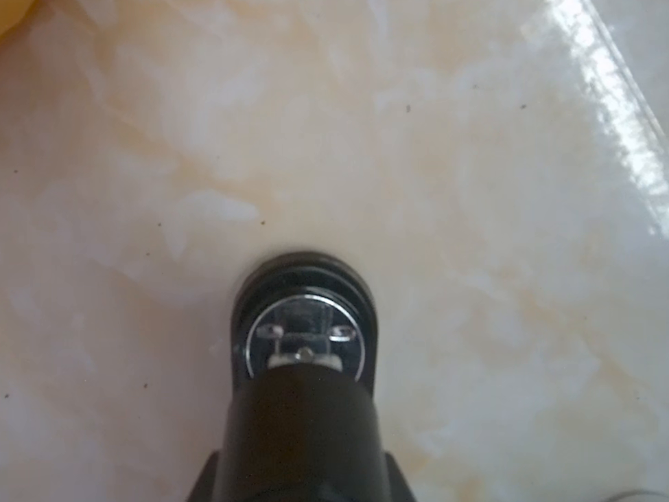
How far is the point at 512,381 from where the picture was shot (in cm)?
12.7

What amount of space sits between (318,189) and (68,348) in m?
0.086

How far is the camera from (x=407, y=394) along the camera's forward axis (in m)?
0.129

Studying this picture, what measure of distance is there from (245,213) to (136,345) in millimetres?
50

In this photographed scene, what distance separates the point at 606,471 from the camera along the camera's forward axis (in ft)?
0.435

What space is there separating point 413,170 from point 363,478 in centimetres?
6.7

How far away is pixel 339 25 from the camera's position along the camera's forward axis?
10.3 centimetres

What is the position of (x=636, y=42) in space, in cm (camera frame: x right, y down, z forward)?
(6.5, -4.3, 10.2)

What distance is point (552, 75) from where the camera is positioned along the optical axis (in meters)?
0.105

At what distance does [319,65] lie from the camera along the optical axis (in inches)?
4.17

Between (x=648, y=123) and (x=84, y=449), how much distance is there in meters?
0.173

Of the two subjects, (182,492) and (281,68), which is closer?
(281,68)

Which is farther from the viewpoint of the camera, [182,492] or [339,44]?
[182,492]

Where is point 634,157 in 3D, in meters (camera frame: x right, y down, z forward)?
(0.068, -0.020, 0.109)

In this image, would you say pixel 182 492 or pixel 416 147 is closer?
pixel 416 147

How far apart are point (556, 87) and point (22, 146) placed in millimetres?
133

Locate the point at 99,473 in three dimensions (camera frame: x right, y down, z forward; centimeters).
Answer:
(-7.4, 6.4, 14.3)

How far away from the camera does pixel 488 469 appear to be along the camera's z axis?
0.441ft

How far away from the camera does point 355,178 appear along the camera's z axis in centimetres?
11.3

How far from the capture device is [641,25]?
10.1 cm
